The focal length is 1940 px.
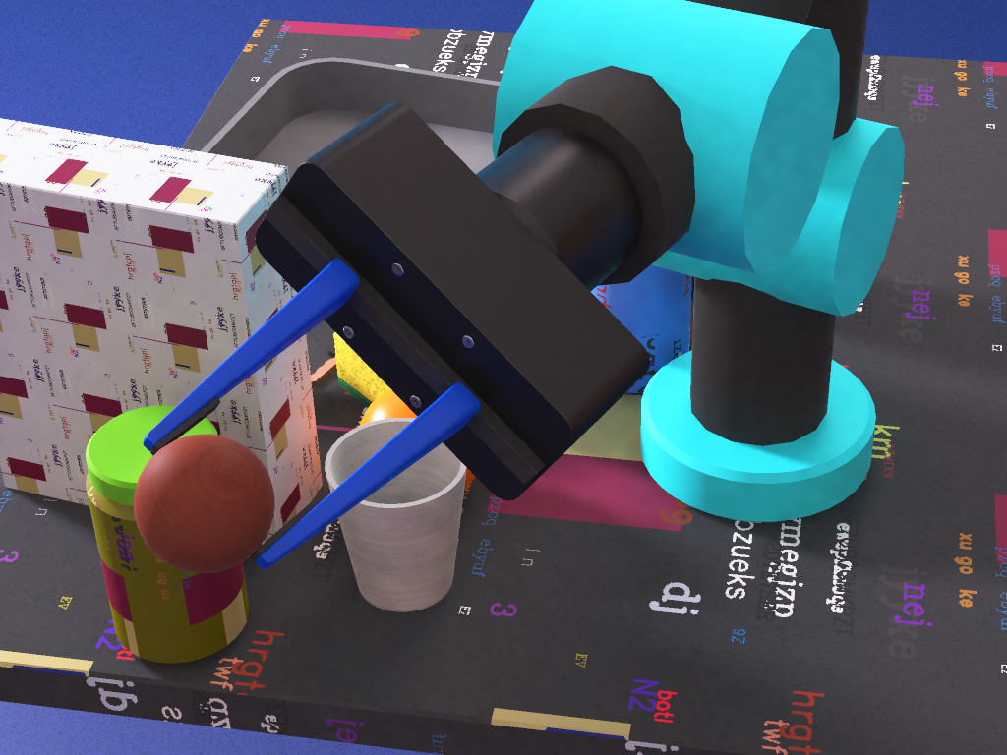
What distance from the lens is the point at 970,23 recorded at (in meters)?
2.93

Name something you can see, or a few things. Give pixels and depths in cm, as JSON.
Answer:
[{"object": "box", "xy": [138, 305], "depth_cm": 98.3}, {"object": "cup", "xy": [402, 536], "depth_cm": 97.1}]

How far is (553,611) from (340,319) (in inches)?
14.41

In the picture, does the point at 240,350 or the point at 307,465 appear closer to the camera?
the point at 240,350

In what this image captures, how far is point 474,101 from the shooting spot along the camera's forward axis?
1396 mm

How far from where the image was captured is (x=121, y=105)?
9.189ft

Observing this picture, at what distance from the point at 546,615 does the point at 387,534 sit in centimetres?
9.9

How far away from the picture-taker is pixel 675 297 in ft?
3.66

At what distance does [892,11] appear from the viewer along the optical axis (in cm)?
297.2

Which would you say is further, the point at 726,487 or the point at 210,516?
the point at 726,487

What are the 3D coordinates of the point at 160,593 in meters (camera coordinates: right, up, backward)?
(-0.168, -0.106, -0.950)

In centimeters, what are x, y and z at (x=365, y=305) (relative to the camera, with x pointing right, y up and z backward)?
(-4.7, 2.5, -66.2)

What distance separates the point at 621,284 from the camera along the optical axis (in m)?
1.10

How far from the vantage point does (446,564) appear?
3.298ft

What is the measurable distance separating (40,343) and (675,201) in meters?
0.43

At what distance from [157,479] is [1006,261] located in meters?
0.81

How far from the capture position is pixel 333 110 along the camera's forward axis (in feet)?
4.73

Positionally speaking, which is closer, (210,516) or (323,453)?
(210,516)
